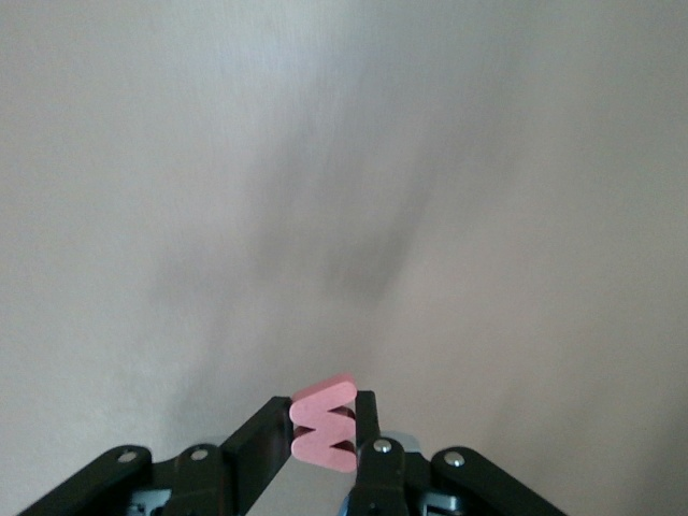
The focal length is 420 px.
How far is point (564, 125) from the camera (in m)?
0.23
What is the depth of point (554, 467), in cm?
27.5
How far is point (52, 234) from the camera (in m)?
0.20
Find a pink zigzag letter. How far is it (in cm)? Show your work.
Pixel: (324, 423)
Endpoints: (322, 466), (323, 381)
Size in pixels = √((323 - 322)² + (466 - 381)²) = 85 px
Real size ≈ 3.2 cm
Depth = focal length × real size / size in pixels = 420 × 3.2 / 85 = 15.8 cm
